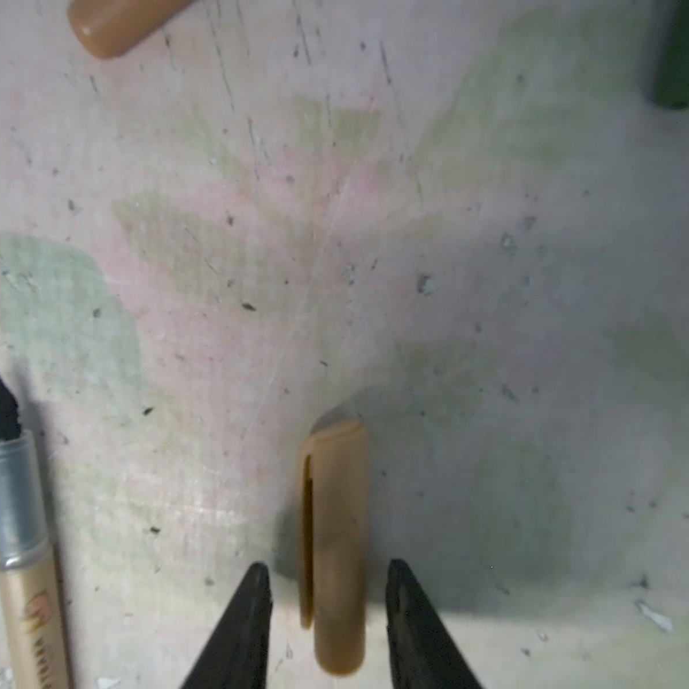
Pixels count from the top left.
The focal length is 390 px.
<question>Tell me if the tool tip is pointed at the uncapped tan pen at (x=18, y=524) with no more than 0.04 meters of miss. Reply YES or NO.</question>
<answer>NO</answer>
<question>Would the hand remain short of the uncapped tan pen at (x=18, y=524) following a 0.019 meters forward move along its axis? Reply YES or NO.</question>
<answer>NO</answer>
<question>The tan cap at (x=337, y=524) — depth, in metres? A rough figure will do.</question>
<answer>0.09</answer>
